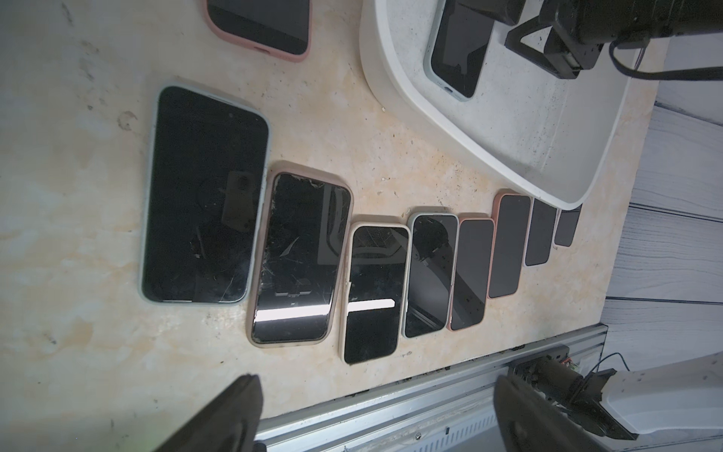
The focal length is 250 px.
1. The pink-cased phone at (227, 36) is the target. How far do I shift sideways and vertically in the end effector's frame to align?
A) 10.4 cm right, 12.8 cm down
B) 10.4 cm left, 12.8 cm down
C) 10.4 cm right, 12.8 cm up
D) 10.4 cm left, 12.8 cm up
D) 10.4 cm left, 12.8 cm up
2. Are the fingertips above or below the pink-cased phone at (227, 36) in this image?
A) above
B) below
B) below
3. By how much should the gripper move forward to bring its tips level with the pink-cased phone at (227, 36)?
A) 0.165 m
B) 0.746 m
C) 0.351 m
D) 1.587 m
A) 0.165 m
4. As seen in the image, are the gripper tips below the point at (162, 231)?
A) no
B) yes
B) yes
